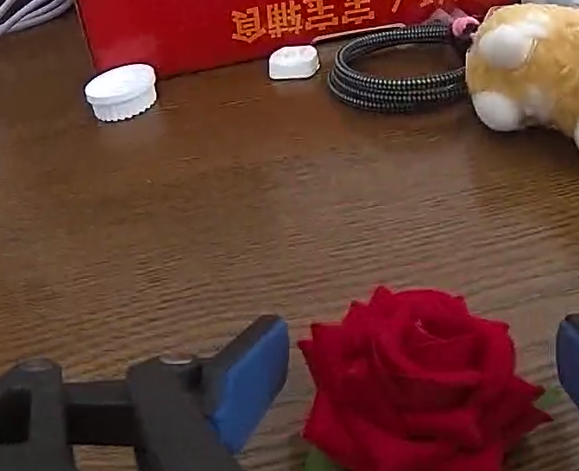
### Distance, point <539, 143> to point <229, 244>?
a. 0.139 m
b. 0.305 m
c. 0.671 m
a.

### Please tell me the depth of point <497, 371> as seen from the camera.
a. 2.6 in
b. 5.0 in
b.

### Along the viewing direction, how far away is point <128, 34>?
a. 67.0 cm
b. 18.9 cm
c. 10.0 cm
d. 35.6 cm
d.

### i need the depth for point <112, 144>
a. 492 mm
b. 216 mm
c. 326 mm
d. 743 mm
c.

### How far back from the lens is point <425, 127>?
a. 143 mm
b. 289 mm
b.

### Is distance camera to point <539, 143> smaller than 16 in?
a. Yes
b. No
a.

